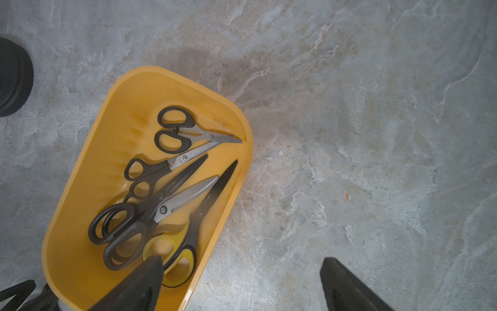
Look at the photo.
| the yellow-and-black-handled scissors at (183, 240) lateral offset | Left: 8 cm. |
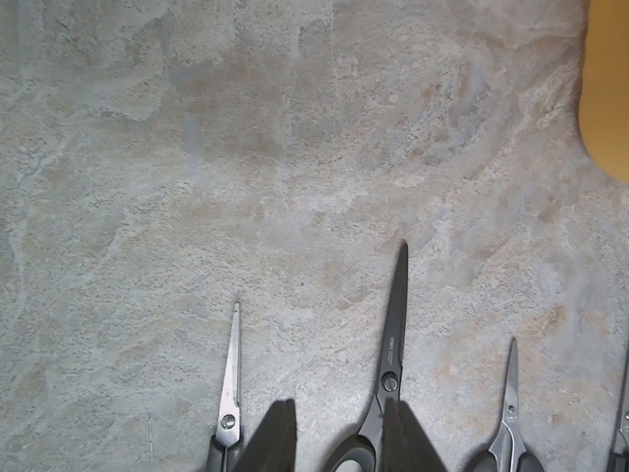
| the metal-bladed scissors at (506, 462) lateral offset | Right: 10 cm. |
